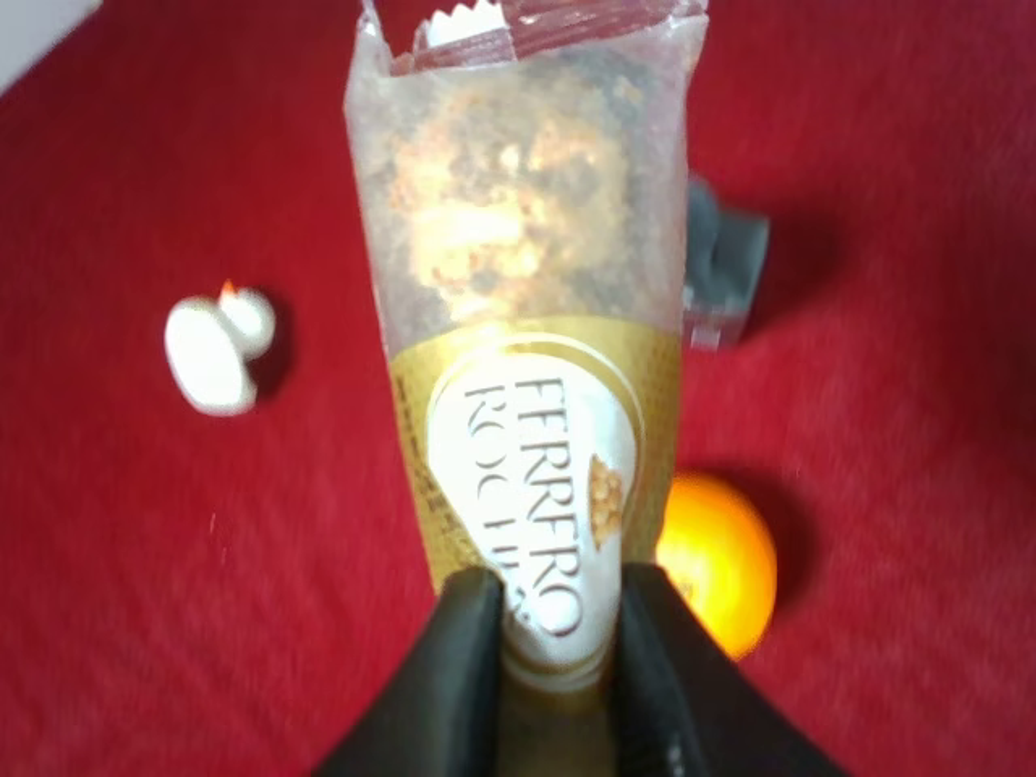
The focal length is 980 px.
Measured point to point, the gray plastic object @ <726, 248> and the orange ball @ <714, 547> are 10.9 cm apart.
